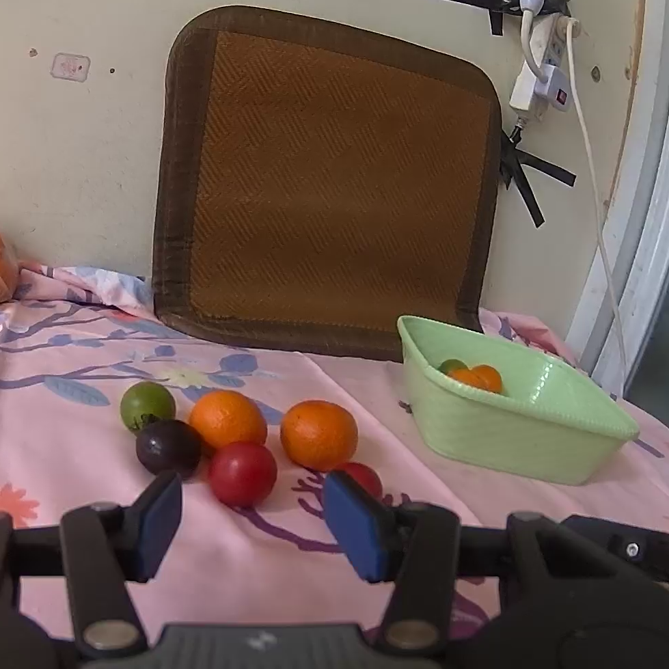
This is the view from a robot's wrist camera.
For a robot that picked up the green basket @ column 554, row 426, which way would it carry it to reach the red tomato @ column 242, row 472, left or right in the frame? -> Left
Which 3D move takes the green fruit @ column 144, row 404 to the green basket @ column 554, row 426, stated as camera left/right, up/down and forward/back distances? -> 23.2 centimetres to the right, 1.8 centimetres down, 2.8 centimetres forward
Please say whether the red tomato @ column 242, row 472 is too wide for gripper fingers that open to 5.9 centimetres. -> Nope
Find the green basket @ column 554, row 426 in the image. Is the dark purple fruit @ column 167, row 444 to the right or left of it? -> Left
